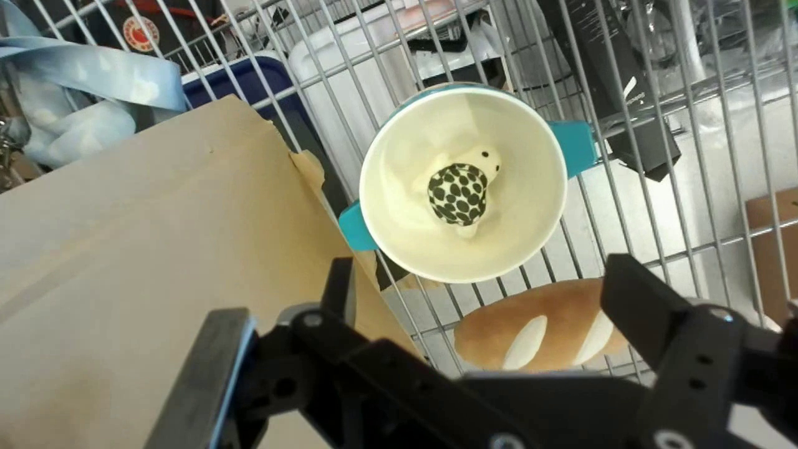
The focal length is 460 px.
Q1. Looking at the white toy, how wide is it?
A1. 0.053 m

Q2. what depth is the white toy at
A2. 0.323 m

